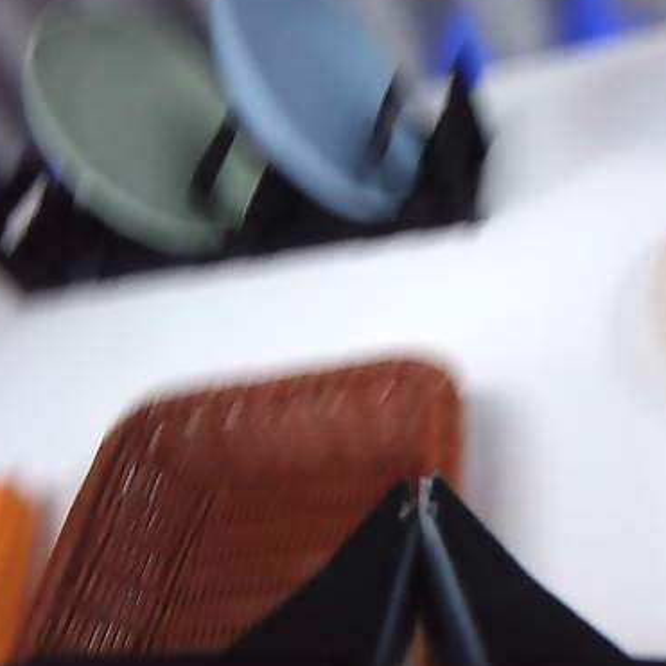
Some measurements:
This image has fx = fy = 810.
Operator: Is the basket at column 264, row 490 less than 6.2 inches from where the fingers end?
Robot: No
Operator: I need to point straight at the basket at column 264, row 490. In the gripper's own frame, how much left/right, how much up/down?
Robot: 3.3 inches to the left; 6.4 inches down
